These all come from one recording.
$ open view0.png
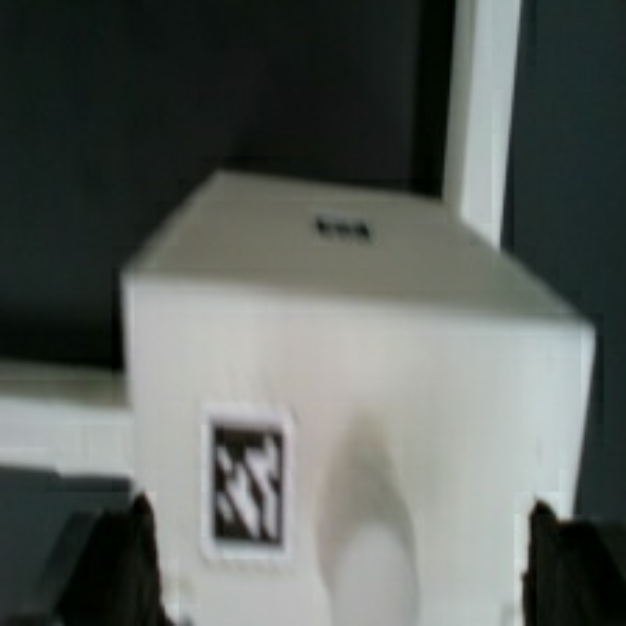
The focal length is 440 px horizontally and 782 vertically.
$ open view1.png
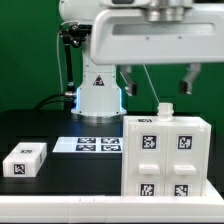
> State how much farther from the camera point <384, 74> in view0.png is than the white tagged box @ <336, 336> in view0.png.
4.7 inches
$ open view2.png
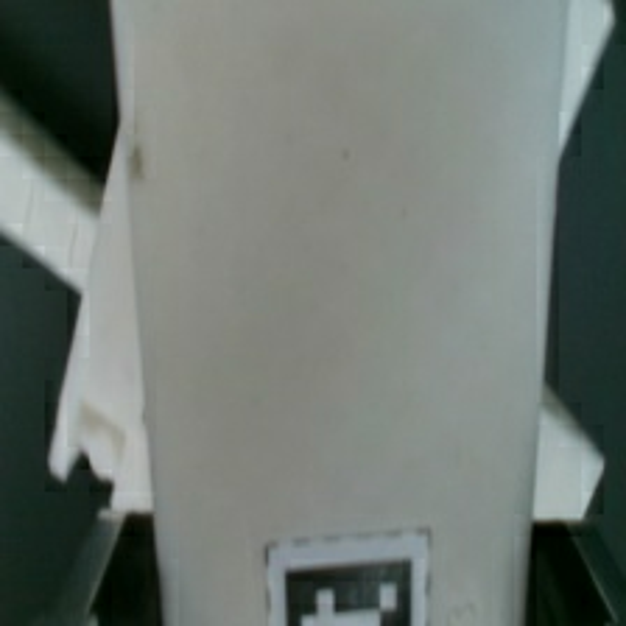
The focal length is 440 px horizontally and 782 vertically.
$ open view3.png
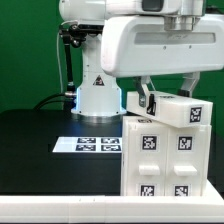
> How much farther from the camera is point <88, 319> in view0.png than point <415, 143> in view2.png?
7.2 inches
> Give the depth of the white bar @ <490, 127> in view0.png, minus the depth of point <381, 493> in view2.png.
5.2 inches
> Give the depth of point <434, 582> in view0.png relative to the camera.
4.7 inches
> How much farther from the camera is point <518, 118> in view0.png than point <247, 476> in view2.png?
6.5 inches
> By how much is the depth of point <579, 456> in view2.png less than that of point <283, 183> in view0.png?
4.9 inches
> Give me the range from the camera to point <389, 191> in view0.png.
9.5 inches
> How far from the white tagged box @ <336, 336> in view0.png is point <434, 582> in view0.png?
1.9 inches
